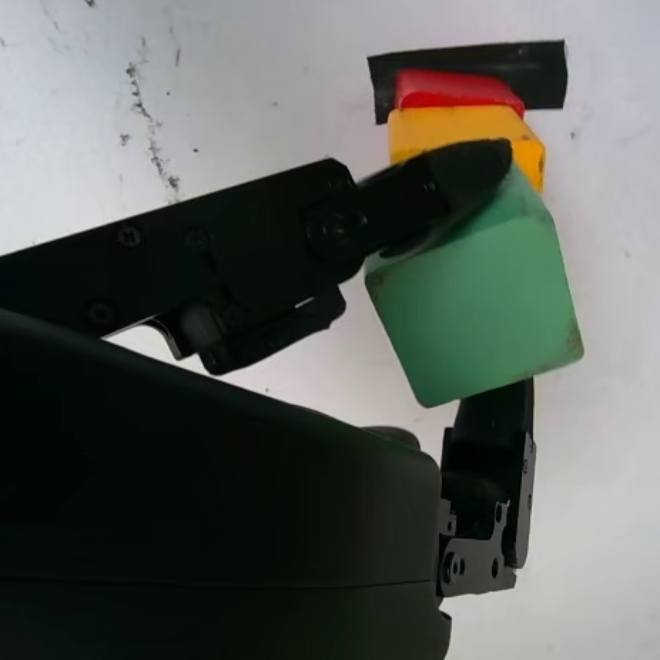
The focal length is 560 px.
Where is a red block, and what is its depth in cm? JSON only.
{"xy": [419, 89], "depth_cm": 20.8}
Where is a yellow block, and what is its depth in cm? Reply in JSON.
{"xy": [458, 126], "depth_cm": 18.5}
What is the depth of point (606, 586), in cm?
45.5
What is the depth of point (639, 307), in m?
0.314
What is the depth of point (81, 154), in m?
0.268
